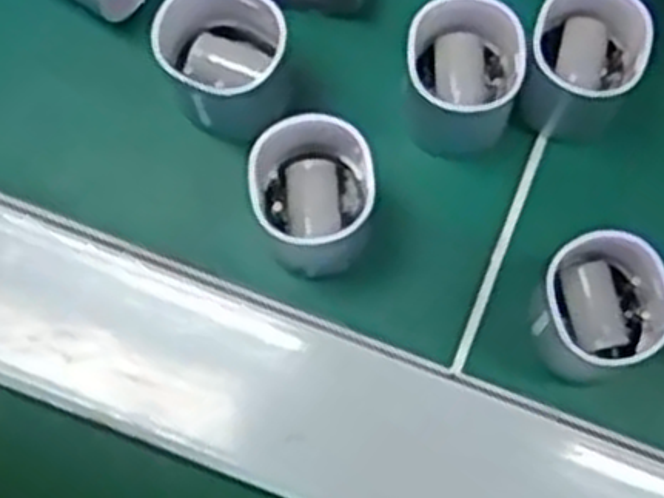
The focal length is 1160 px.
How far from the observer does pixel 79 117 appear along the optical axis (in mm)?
317

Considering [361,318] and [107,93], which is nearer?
[361,318]

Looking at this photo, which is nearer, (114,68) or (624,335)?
(624,335)

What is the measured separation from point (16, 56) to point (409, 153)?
11.0 cm

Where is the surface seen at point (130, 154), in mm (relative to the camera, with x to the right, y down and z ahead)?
(-53, -25, 312)

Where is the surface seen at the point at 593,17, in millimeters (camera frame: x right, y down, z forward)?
(66, -59, 286)

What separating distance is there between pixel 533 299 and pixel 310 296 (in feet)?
0.185

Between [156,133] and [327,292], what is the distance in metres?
0.065

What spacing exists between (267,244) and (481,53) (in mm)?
72

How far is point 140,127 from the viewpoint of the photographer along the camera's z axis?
0.314 m

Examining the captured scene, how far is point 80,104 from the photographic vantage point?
0.317 metres

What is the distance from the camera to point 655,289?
0.263 meters

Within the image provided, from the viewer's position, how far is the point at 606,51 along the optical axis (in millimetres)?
288

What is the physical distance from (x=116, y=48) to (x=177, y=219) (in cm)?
5.3

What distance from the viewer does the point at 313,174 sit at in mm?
281

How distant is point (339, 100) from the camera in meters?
0.306

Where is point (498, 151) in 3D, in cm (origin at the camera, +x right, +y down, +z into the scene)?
(4.4, -2.5, 30.0)

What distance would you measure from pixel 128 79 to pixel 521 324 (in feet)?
0.407

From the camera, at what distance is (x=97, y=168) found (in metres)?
0.312

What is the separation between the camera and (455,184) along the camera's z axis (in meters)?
0.298
